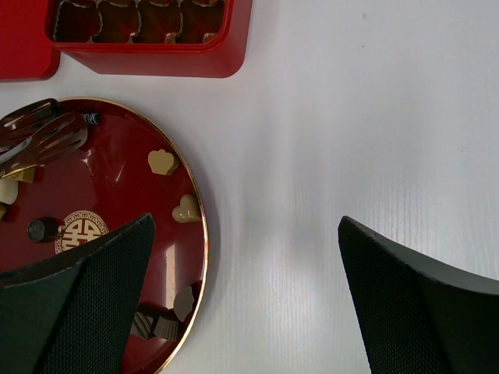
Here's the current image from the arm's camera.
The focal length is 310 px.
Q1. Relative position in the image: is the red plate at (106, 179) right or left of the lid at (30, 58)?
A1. Right

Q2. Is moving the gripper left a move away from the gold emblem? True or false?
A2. False

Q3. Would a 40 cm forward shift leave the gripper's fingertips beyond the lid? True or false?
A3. True

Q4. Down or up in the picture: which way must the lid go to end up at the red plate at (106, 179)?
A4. Down

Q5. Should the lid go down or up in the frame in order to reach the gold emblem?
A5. Down

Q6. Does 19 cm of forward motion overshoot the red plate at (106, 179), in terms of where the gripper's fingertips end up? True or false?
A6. True

